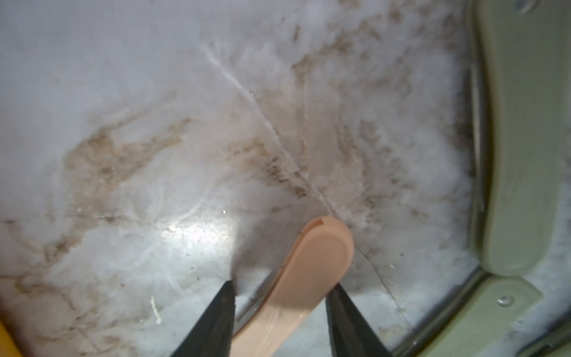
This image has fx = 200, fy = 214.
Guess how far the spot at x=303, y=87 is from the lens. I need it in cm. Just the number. 6.9
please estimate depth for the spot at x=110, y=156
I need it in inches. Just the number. 3.1
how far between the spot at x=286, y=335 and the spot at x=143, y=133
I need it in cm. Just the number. 10.0
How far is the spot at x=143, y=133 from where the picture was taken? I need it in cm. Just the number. 7.5
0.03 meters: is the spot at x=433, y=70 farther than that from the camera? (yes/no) Yes.
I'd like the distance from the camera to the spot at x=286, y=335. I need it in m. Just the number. 0.091
